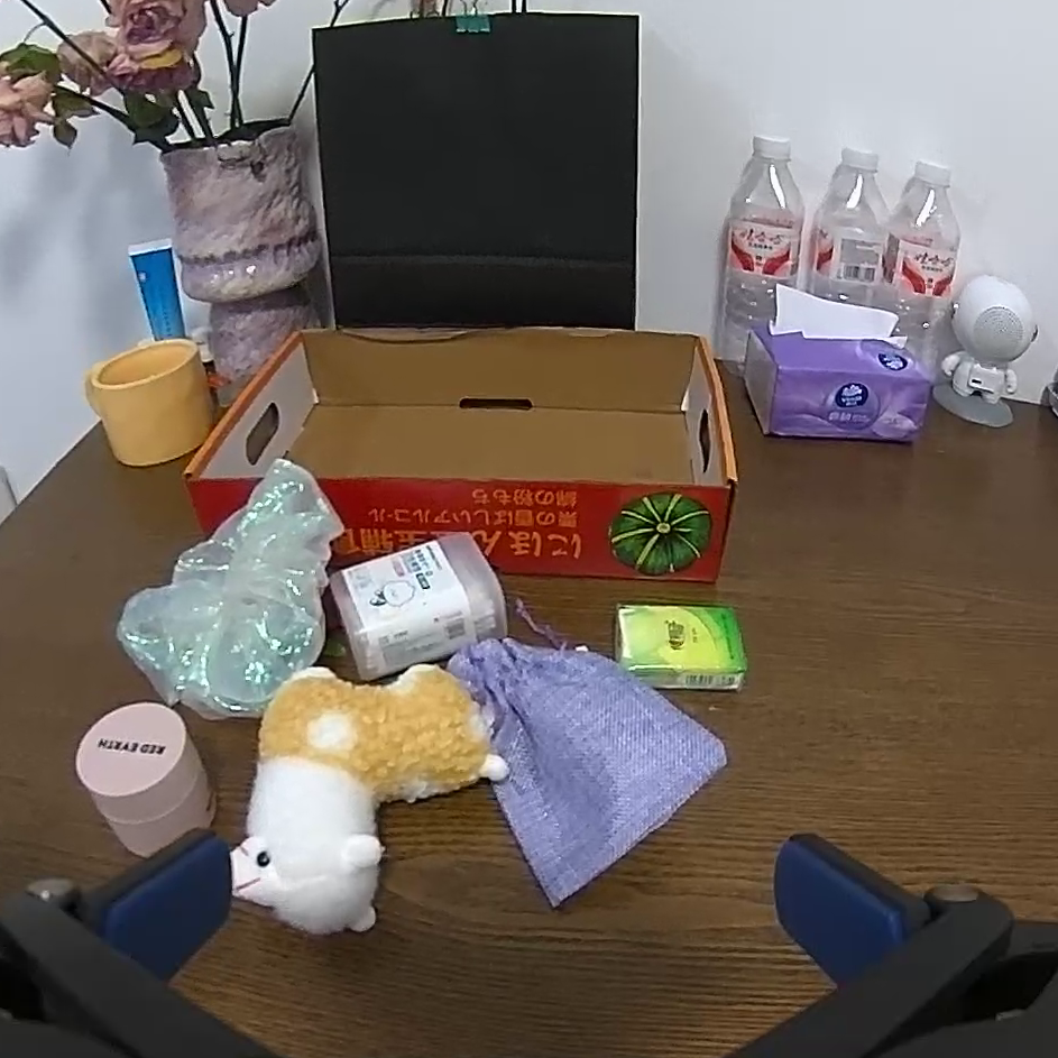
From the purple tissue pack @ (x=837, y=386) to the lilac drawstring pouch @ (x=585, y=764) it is 40.9 cm.
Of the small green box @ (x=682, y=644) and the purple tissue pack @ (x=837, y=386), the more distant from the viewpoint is the purple tissue pack.
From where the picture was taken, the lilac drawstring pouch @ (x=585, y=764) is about 35.5 cm away.
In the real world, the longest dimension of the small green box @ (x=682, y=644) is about 6.9 cm.
